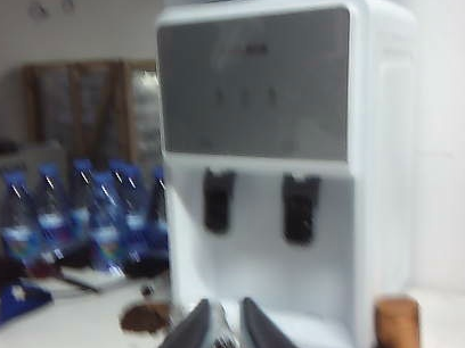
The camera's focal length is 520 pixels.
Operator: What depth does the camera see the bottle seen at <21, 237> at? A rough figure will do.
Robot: 91 cm
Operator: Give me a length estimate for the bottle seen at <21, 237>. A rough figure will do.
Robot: 16 cm
